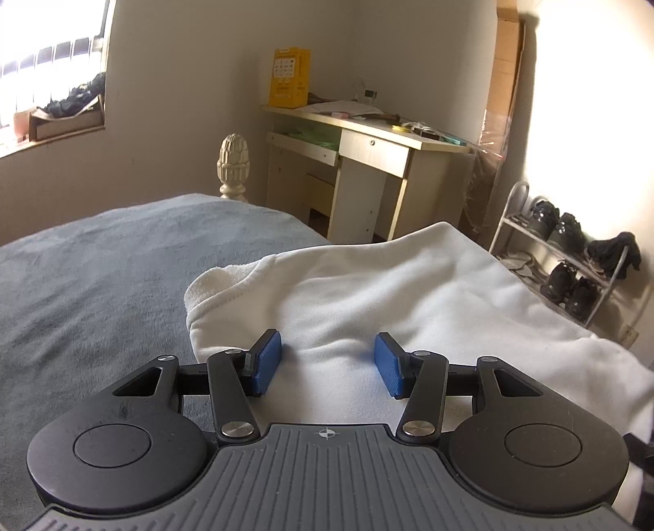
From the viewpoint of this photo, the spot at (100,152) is 88.8 cm away.
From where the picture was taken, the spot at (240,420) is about 6.5 cm away.
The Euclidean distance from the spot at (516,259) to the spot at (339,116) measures 80.5 cm.
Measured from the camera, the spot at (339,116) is 95.8 cm away.
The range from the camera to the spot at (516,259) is 95.0 cm.
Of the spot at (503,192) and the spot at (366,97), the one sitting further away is the spot at (366,97).
